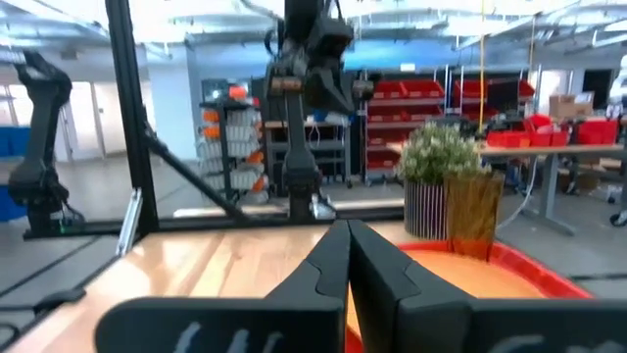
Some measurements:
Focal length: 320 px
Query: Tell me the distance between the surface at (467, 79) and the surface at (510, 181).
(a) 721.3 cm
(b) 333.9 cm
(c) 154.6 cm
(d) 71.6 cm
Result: c
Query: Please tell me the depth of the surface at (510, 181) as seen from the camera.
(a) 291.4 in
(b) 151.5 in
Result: b
